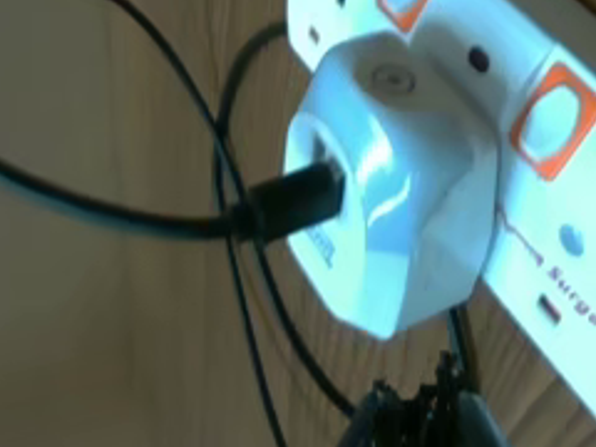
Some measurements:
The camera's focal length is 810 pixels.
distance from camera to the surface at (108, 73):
578mm
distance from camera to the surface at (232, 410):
564mm
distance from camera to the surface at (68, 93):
578mm
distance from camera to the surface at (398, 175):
166mm
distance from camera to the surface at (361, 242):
179mm
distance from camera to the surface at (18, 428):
886mm
